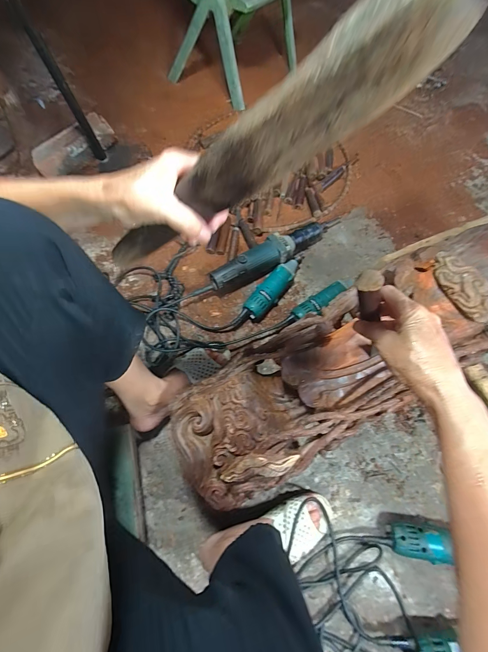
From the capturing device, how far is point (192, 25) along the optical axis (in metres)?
0.864

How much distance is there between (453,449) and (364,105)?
0.236 metres

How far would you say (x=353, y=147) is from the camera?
3.023 feet

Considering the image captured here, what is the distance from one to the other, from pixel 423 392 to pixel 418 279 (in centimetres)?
24.7

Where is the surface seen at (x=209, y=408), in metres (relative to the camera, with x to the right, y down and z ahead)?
(-0.055, 0.129, 0.454)

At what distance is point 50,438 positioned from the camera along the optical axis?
0.835ft

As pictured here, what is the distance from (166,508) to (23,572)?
0.453m

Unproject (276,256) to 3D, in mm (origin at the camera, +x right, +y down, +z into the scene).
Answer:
(80, -171, 711)

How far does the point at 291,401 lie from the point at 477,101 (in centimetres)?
131.7

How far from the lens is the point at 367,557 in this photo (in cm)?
52.4

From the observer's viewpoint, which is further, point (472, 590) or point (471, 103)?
point (471, 103)

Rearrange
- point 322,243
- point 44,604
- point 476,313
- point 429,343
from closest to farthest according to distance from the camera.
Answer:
1. point 44,604
2. point 429,343
3. point 476,313
4. point 322,243

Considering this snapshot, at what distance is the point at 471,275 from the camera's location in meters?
0.391

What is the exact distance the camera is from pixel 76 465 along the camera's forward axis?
247 mm

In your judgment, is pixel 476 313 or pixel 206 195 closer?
pixel 206 195

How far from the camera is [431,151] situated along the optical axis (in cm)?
94.6

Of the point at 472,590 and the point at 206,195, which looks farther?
the point at 206,195

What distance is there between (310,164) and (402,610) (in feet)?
3.386

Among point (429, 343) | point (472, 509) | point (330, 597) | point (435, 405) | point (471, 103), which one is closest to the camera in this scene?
point (472, 509)

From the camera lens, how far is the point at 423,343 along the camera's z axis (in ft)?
0.865

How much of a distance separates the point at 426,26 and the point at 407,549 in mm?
658

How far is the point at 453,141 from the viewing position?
0.956 metres

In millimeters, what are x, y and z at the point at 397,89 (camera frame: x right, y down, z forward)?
(84, -129, 158)
